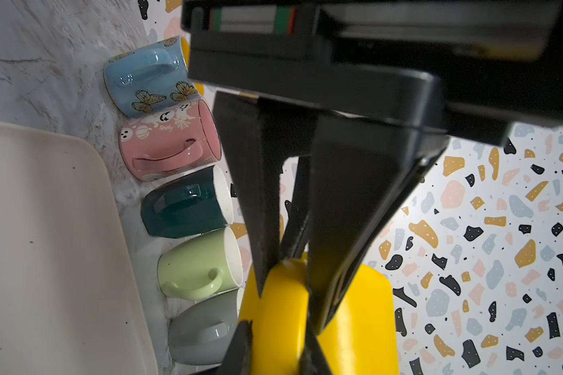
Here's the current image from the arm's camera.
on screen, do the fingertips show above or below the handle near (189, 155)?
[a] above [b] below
[b]

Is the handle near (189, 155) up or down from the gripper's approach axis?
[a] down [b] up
[a]

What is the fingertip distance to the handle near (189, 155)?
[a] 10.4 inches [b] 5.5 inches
[a]

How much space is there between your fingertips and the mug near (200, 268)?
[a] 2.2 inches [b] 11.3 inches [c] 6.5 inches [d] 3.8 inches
[b]

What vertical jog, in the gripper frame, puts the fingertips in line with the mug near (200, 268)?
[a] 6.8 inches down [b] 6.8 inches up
[a]

